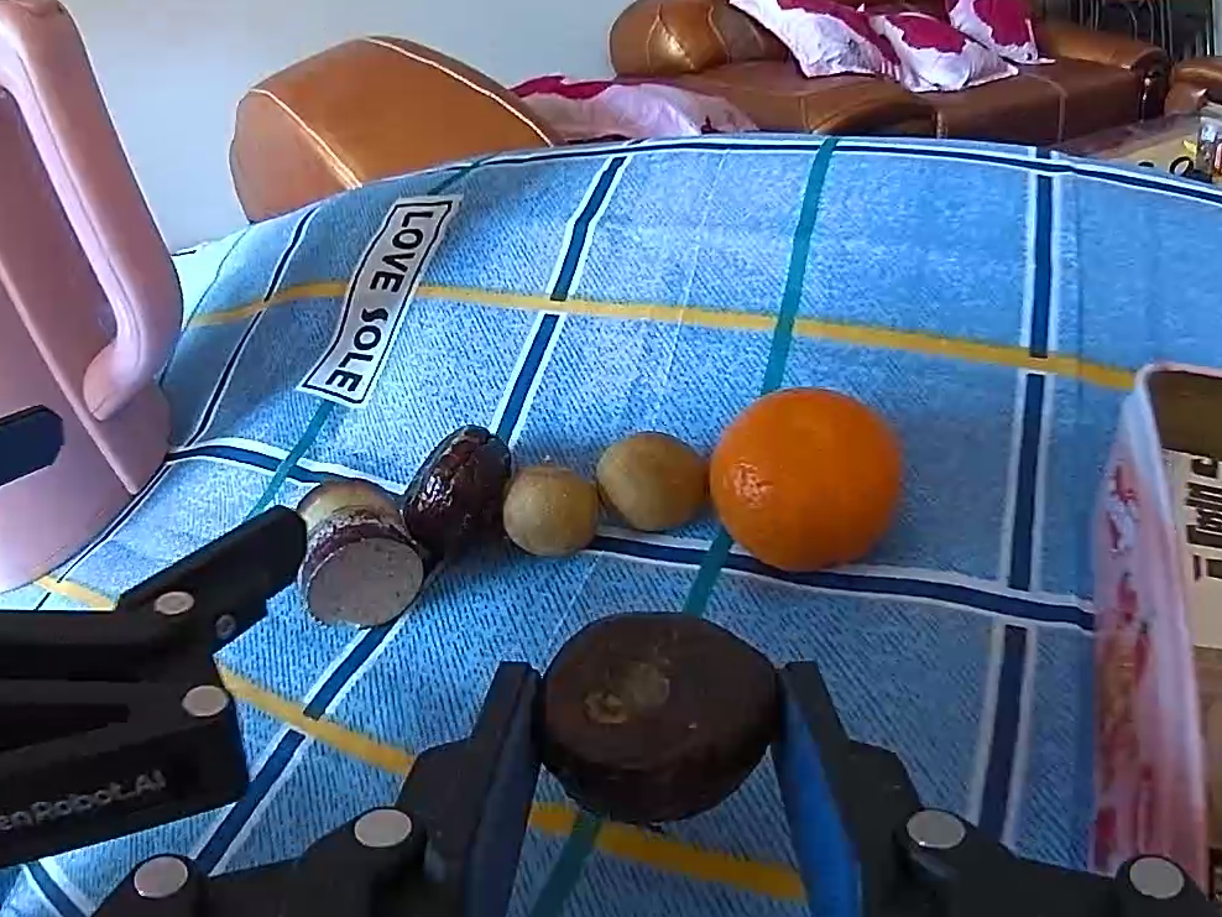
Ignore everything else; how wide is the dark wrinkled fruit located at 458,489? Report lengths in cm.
The dark wrinkled fruit located at 458,489: about 3 centimeters.
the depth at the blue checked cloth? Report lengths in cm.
The camera is 22 centimeters from the blue checked cloth.
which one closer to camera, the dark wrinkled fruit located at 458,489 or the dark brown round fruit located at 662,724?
The dark brown round fruit.
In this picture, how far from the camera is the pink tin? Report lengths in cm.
The depth is 12 centimeters.
